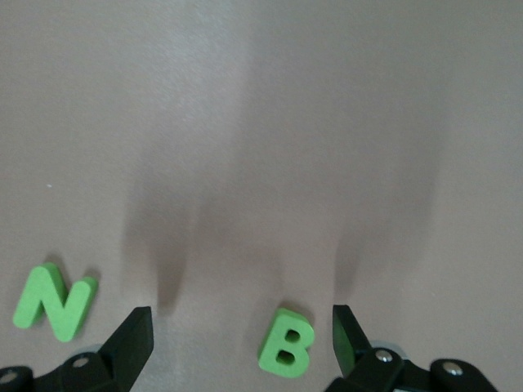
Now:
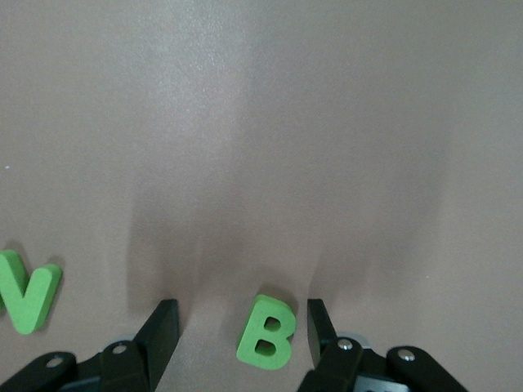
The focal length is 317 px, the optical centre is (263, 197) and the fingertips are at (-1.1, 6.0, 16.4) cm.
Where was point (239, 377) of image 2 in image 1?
[261, 384]
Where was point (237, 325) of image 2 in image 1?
[258, 335]
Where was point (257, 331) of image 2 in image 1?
[278, 343]
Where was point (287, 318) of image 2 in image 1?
[305, 330]
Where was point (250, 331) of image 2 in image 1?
[271, 343]
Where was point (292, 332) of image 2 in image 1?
[310, 343]
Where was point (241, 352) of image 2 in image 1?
[263, 361]
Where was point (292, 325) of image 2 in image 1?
[311, 337]
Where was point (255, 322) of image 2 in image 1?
[276, 334]
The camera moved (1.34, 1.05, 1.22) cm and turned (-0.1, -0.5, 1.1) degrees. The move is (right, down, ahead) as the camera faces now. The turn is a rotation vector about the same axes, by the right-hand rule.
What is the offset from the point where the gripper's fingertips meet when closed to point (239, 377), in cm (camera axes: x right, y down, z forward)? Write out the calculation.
Match in image 1: (261, 384)
Lens distortion: small
With the camera's turn undone = (261, 384) rotated by (0.1, 0.5, -1.1) degrees = (267, 383)
Parallax in x = 267 - 239 = 28 px
Pixels from centre = 267 - 263 = 4 px
Depth = (focal length * move right - pixels from centre * move ahead) / parallax = (317 * 1.34 - 4 * 1.22) / 28 = (424.78 - 4.88) / 28 = 419.9 / 28 = 15.0 cm
Right of the camera = (x - centre x) * depth / focal length = (239 - 263) * 15.0 / 317 = -1.1 cm
Down from the camera = (y - centre y) * depth / focal length = (377 - 197) * 15.0 / 317 = 8.5 cm
From the fingertips = (right, down, depth) - fingertips = (-1.1, 8.5, 15.0) - (-1.1, 6.0, 16.4) = (0.0, 2.5, -1.4) cm
Between the fingers? no
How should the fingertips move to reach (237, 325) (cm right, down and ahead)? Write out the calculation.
Match in image 1: (258, 335)
Lens distortion: small
With the camera's turn undone = (258, 335) rotated by (0.1, 0.5, -1.1) degrees = (263, 334)
Parallax in x = 263 - 237 = 26 px
Pixels from centre = 263 - 263 = 0 px
Depth = (focal length * move right - pixels from centre * move ahead) / parallax = (317 * 1.34 - 0 * 1.22) / 26 = (424.78 - 0) / 26 = 424.78 / 26 = 16.3 cm
Right of the camera = (x - centre x) * depth / focal length = (237 - 263) * 16.3 / 317 = -1.3 cm
Down from the camera = (y - centre y) * depth / focal length = (325 - 197) * 16.3 / 317 = 6.6 cm
From the fingertips = (right, down, depth) - fingertips = (-1.3, 6.6, 16.3) - (-1.1, 6.0, 16.4) = (-0.2, 0.6, -0.1) cm
Between the fingers? yes
